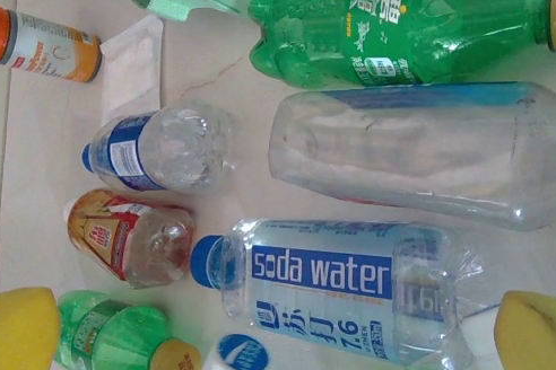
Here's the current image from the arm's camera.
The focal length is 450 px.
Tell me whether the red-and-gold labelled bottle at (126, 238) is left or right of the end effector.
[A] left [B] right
[A] left
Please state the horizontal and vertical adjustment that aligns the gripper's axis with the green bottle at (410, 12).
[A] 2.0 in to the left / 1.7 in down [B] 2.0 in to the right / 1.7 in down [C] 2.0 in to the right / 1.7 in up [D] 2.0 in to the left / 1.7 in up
[C] 2.0 in to the right / 1.7 in up
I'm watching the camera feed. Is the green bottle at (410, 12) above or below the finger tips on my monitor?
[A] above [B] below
[A] above
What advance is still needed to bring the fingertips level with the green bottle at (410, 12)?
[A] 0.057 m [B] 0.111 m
[B] 0.111 m
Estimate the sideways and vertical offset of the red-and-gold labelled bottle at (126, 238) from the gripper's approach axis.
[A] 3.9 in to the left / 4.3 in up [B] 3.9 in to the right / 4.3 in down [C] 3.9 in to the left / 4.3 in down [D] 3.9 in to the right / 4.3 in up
[C] 3.9 in to the left / 4.3 in down
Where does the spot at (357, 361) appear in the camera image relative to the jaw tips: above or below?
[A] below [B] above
[A] below
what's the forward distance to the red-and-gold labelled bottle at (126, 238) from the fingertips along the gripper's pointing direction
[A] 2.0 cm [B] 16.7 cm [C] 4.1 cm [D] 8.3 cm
[B] 16.7 cm
